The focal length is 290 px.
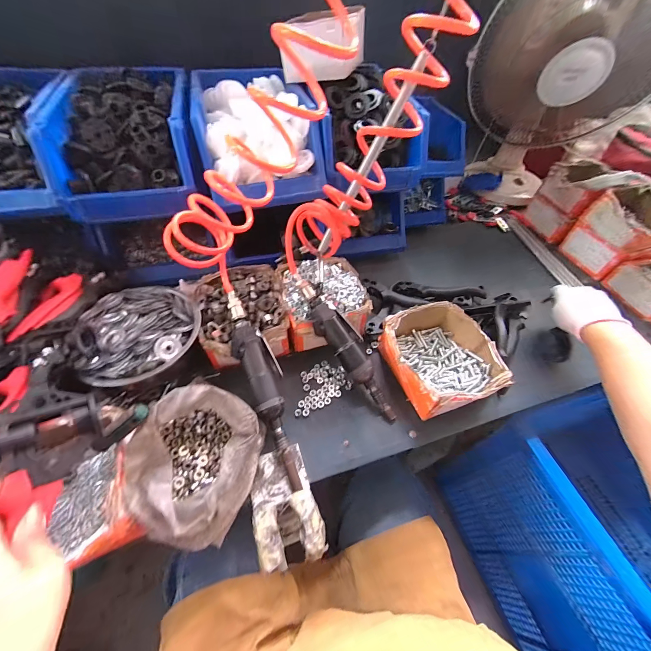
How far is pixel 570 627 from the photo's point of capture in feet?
1.785

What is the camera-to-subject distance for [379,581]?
430mm

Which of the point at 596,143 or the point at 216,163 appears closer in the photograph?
the point at 216,163

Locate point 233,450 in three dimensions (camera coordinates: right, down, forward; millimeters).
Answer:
(-110, 149, 344)

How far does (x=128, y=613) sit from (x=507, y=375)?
1.033 metres

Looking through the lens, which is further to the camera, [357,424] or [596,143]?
[596,143]

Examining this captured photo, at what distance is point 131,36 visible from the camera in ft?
2.067

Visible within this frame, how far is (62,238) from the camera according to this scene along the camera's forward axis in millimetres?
565

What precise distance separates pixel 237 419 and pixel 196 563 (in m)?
0.212

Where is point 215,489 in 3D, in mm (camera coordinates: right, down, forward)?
(-120, 180, 316)

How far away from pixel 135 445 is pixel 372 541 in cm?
37.8

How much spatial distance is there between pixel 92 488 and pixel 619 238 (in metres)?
1.016

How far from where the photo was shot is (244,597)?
0.370m

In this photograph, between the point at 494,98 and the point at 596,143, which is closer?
the point at 494,98

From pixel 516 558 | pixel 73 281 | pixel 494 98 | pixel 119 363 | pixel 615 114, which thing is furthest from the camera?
pixel 494 98

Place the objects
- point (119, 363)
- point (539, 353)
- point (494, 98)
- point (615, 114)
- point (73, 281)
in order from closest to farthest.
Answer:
point (119, 363), point (73, 281), point (539, 353), point (615, 114), point (494, 98)

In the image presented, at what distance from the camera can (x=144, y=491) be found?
323 mm

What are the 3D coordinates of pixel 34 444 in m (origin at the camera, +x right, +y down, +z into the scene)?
(-0.281, 0.115, 0.279)

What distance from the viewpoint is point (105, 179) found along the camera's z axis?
0.459 meters

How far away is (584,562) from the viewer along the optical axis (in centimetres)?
48.4

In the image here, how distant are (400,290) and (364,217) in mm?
185

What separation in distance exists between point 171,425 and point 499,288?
80.9 cm

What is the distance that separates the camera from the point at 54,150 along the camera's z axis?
0.419 metres
